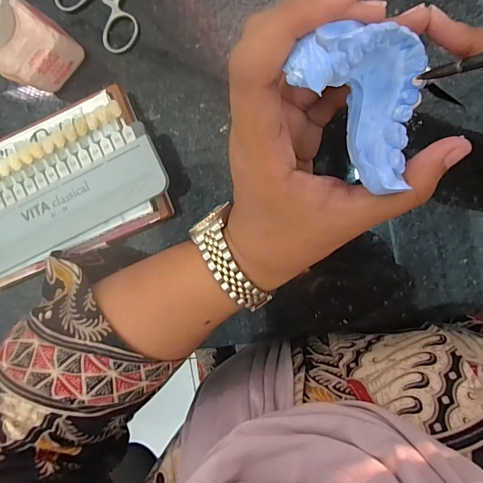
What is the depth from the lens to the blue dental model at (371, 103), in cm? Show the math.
Edges: (374, 23), (375, 195)
True size across the line of sight ≈ 6.1 cm
Size in pixels = √((375 - 374)² + (195 - 23)²) = 172 px
Focal length ≈ 380 px
Distance from the camera = focal length × true size / size in pixels = 380 × 6.1 / 172 = 13.5 cm
